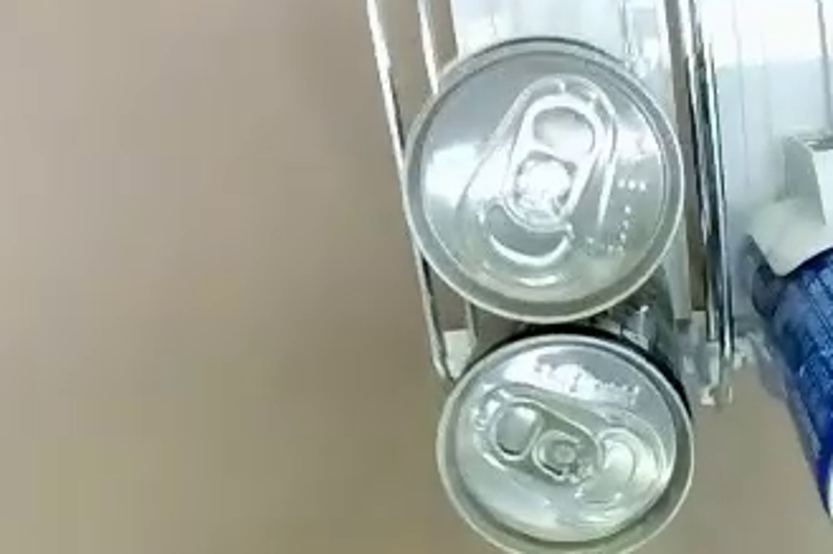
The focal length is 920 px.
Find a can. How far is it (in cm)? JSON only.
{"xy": [543, 155], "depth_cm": 16.1}
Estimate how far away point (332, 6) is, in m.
0.28
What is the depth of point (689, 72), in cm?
26.2
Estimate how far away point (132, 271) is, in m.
0.32
